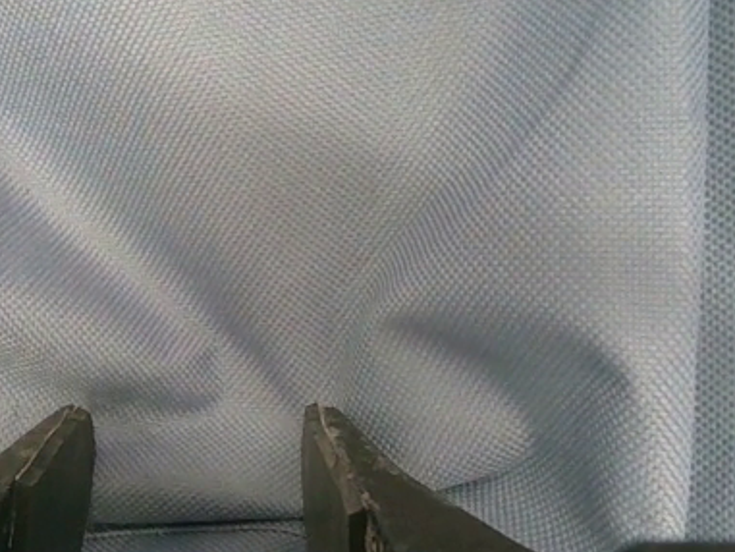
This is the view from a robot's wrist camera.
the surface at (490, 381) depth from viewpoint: 15.8 cm
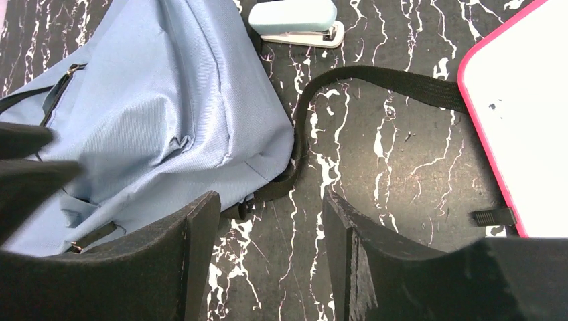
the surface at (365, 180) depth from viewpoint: 29.4 cm
